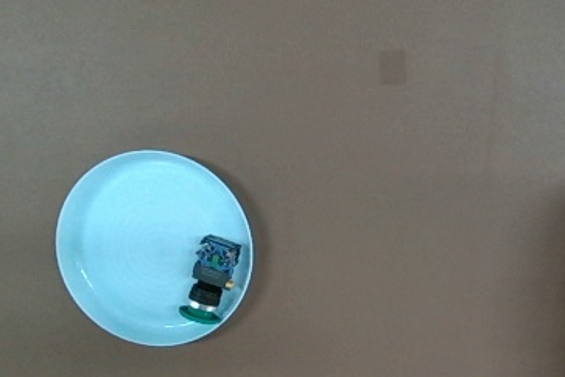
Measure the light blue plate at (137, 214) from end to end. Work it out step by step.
True size ≈ 18.4 cm
Edges: (56, 248), (252, 248)
Size in pixels = 252 − 56 = 196 px
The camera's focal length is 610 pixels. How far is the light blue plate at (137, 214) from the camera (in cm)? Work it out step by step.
Depth = focal length × true size ÷ size in pixels = 610 × 18.4 ÷ 196 = 57.3 cm
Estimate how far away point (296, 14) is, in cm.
54.1
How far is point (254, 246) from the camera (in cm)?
58.0
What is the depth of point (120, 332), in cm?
58.0
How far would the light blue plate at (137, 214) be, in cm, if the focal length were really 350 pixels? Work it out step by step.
Depth = focal length × true size ÷ size in pixels = 350 × 18.4 ÷ 196 = 32.9 cm
